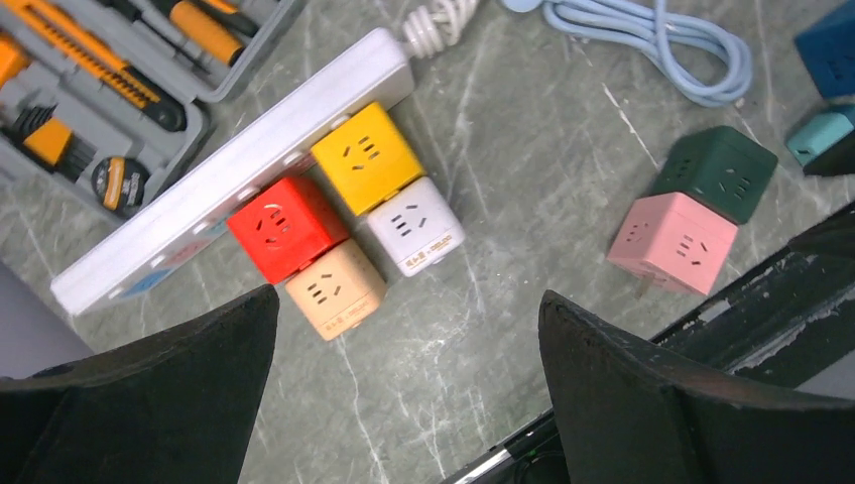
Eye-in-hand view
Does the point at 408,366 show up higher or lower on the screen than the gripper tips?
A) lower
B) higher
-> A) lower
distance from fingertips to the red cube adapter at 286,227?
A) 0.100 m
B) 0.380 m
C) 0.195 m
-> C) 0.195 m
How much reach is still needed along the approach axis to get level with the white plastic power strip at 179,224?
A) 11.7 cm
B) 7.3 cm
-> A) 11.7 cm
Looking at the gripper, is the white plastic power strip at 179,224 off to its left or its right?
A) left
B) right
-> A) left
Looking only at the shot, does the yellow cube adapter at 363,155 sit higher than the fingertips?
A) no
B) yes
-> B) yes
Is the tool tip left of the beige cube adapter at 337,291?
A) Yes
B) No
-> B) No
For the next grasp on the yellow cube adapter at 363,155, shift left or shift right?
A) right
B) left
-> B) left
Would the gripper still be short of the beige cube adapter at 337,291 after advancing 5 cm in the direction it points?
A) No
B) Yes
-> B) Yes
